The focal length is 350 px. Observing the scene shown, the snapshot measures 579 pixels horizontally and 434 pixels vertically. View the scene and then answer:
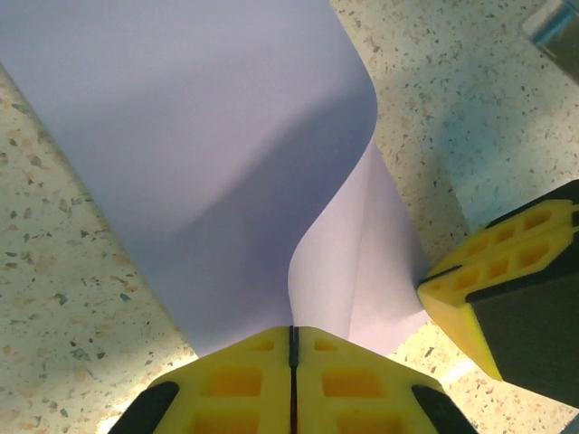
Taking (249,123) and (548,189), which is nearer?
(249,123)

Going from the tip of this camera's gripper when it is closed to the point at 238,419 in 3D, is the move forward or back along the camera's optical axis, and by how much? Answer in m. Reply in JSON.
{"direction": "back", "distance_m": 0.036}

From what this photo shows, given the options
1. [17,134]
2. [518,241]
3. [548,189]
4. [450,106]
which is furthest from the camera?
[548,189]

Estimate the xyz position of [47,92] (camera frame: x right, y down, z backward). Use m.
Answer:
(-0.069, -0.035, -0.099)

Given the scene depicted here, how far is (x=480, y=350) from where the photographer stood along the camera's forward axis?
11.9 centimetres

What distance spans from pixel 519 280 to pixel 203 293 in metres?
0.10

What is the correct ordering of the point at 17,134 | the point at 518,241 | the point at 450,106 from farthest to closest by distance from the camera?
the point at 450,106 → the point at 518,241 → the point at 17,134

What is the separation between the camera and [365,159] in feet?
0.45

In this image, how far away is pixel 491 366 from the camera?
0.396ft

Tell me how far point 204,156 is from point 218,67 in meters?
0.03

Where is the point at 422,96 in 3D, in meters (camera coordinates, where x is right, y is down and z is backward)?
(0.056, -0.050, -0.147)

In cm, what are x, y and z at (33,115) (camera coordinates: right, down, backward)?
(-7.2, -2.9, -9.8)

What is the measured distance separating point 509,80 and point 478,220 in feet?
0.22

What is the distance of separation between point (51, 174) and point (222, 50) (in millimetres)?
65

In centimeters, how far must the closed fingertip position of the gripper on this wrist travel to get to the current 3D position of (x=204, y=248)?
4.5

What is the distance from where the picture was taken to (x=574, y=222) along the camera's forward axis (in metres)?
0.10

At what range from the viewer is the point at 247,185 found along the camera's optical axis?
12.2cm

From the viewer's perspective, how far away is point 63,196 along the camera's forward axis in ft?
0.34

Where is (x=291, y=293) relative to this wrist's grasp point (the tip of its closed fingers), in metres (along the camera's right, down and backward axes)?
(0.000, -0.006, -0.037)

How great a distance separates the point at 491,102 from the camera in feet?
0.53

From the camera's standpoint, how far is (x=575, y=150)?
186mm

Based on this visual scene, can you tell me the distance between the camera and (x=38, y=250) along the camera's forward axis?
0.10 metres

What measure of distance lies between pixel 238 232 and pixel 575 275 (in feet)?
0.32

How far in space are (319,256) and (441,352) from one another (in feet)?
0.26

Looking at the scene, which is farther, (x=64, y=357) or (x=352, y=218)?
(x=352, y=218)

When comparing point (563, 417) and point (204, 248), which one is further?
point (563, 417)

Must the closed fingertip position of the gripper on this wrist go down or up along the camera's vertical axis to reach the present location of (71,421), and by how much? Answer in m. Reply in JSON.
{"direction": "down", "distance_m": 0.029}
